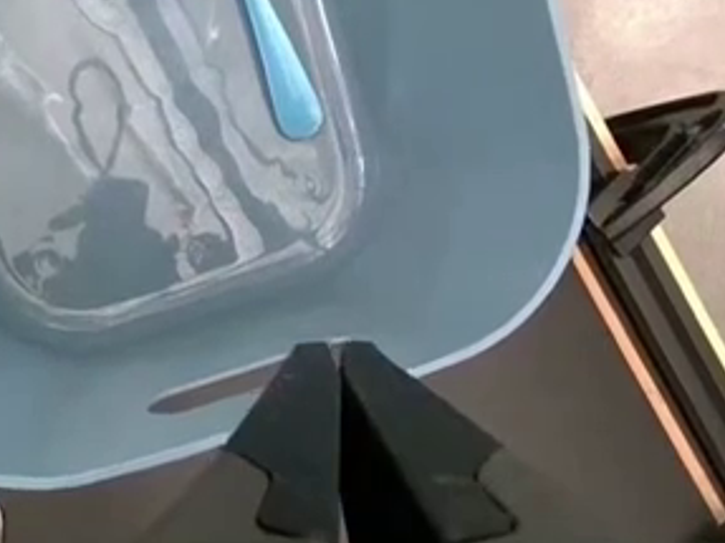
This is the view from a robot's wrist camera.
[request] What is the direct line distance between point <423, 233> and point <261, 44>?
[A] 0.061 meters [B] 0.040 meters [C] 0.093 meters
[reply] C
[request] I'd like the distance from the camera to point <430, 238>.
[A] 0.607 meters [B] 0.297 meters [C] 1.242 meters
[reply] B
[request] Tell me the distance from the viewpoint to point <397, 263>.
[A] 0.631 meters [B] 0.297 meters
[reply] B
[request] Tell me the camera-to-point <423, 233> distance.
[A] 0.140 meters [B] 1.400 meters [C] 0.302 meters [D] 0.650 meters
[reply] C
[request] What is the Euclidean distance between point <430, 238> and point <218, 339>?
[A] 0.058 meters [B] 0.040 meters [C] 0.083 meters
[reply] C
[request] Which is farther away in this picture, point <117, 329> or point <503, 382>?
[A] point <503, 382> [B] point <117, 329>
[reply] A
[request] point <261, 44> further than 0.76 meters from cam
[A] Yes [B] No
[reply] B
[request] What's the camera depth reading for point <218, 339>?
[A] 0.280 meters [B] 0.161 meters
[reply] A
